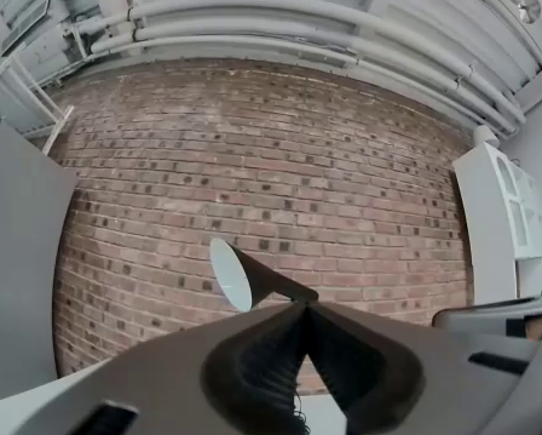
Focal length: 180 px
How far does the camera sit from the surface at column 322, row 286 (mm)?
670
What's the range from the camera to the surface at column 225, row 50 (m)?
1.059
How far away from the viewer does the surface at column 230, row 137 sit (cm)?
85.6
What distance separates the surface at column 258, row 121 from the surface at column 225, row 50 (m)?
0.785
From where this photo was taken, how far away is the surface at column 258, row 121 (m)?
0.891
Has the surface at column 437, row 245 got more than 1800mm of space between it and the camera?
No
